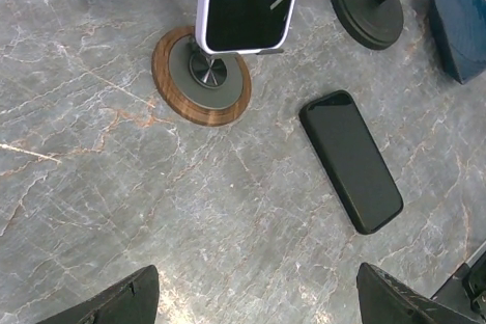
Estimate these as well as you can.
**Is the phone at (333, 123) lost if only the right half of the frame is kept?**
no

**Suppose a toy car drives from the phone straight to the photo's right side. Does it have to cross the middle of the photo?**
no

